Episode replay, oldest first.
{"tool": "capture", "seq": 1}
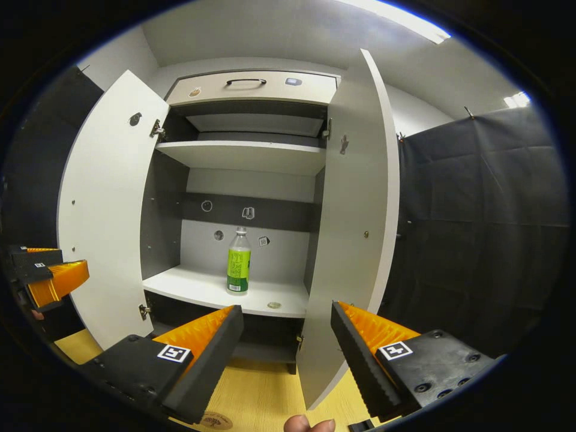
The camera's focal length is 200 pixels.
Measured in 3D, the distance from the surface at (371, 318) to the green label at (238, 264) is 17.0 inches.
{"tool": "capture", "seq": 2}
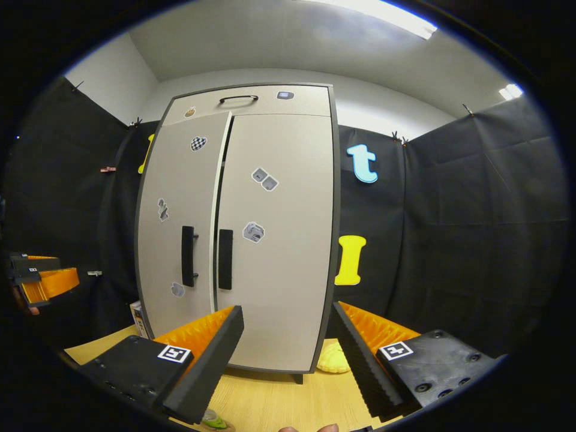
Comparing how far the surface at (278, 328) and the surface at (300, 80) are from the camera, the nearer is the surface at (278, 328).
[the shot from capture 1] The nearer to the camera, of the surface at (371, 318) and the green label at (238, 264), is the surface at (371, 318).
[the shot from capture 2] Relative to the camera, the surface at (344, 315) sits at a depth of 4.5 inches.
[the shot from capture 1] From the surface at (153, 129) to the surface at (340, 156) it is 19.0 inches.
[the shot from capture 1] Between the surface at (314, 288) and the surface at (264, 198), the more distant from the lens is the surface at (264, 198).
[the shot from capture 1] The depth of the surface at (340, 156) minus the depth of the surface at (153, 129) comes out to -2.0 inches.
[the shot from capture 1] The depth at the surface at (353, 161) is 10.5 inches.
